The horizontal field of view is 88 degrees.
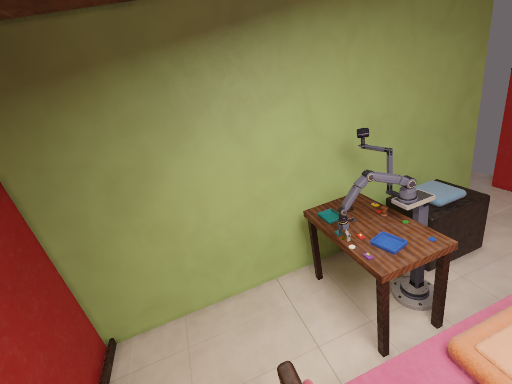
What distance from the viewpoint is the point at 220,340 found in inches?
91.59

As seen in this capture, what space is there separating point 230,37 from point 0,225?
6.571 feet

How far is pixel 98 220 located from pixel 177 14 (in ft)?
5.36

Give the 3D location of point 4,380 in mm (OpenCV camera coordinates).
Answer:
(-1308, 980, 1375)

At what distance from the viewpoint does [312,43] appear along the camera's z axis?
2170 mm

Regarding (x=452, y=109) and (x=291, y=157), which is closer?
(x=291, y=157)

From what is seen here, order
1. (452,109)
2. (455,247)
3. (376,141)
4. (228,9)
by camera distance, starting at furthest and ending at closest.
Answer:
1. (452,109)
2. (376,141)
3. (228,9)
4. (455,247)

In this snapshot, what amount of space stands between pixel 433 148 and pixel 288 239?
1942mm

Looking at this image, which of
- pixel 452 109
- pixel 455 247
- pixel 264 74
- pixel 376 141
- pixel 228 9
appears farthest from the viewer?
pixel 452 109

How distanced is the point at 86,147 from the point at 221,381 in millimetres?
2006

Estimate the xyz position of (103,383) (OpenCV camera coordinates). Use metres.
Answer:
(-1.205, 1.514, 2.091)

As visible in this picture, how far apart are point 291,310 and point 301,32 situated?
2402mm

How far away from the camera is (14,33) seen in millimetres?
1593

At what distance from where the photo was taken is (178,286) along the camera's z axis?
2526mm

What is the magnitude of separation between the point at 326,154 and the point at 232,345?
1.92 m

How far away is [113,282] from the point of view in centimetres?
230.8

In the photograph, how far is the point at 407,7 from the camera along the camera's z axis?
232.7cm

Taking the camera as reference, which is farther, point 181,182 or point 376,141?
point 376,141

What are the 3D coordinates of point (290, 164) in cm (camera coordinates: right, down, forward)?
(32.3, -25.7, 247.4)

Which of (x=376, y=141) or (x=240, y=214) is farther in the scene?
(x=376, y=141)

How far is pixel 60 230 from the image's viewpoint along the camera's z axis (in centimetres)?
203.5

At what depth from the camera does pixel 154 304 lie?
2.51 meters

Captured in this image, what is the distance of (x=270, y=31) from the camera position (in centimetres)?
204.0
